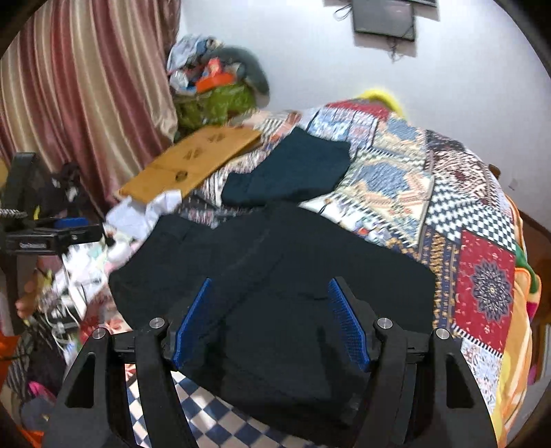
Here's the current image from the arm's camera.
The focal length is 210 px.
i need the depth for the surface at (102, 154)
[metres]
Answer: 1.040 m
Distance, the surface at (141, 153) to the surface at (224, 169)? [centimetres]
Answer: 121.5 cm
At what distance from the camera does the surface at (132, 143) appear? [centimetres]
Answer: 120.9 cm
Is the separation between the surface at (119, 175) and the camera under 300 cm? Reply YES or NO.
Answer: YES
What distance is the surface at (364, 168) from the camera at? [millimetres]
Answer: 411 mm
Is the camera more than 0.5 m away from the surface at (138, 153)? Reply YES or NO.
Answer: YES
